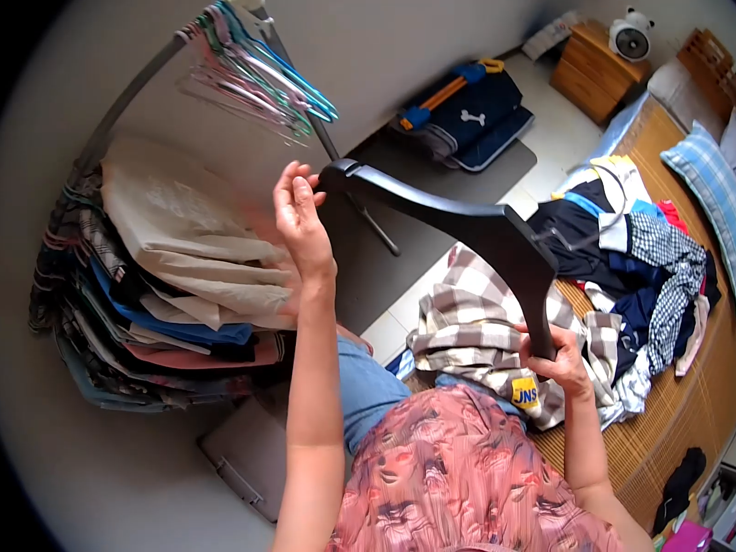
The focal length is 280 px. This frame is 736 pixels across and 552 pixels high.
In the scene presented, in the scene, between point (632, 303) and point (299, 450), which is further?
point (632, 303)

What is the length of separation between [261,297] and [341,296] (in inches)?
22.58

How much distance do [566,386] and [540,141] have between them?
1.237 meters

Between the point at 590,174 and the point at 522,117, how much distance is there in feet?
2.292

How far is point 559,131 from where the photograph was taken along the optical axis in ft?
3.315

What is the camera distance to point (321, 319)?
30.1 centimetres

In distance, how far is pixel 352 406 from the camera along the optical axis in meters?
0.503

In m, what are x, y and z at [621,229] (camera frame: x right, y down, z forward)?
(0.595, -0.116, 0.461)

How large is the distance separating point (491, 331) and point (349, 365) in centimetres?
29.7

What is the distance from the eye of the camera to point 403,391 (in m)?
0.542

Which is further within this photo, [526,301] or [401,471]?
[401,471]

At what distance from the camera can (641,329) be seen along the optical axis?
1.414 ft

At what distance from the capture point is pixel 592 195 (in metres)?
0.526

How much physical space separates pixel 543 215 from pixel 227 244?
0.712m

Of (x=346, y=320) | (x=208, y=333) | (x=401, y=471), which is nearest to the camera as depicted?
(x=401, y=471)

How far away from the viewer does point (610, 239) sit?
0.477 meters

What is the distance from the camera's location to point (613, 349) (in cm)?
43.4

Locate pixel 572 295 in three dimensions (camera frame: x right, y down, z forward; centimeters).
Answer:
(46.2, 4.4, 52.0)

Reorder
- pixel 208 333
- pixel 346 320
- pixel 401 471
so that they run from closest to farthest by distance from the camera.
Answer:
pixel 401 471 < pixel 208 333 < pixel 346 320

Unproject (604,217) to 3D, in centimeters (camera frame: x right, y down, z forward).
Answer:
(56.4, -14.8, 49.5)

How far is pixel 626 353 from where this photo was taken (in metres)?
0.430

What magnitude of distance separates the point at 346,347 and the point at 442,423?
1.011 ft

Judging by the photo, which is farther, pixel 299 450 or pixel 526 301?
pixel 299 450
